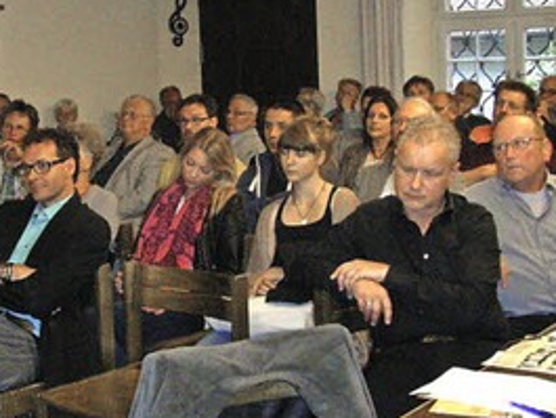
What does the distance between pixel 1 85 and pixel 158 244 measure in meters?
6.17

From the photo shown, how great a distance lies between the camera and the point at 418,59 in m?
11.9

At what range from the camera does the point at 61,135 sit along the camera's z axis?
4.61 m

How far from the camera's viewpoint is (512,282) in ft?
14.2

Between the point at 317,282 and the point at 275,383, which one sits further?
the point at 317,282

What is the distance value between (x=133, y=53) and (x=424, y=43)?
116 inches

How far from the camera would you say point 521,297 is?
4308 mm

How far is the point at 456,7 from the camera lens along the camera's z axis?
38.7 feet

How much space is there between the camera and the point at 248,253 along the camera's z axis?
15.9 feet

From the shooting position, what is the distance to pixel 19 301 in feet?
13.7

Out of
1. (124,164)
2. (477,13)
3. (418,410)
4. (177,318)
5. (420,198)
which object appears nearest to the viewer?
(418,410)

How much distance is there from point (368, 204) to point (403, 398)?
698 millimetres

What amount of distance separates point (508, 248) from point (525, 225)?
0.10 m

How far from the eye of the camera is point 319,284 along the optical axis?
12.7ft

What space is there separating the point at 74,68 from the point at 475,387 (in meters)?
9.29

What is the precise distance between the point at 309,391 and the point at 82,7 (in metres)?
9.38

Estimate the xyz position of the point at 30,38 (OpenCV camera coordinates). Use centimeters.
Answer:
(-231, -159, 1111)

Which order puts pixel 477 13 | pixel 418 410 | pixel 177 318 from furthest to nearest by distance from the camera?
pixel 477 13
pixel 177 318
pixel 418 410

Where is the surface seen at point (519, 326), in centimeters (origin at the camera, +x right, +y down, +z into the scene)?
(83, 41, 424)

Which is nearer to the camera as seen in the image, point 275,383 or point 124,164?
point 275,383

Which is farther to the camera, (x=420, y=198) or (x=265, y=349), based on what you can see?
(x=420, y=198)

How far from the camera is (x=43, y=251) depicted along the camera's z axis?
4.40 m

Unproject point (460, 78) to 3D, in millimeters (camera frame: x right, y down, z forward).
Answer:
(1753, -1257, 11898)
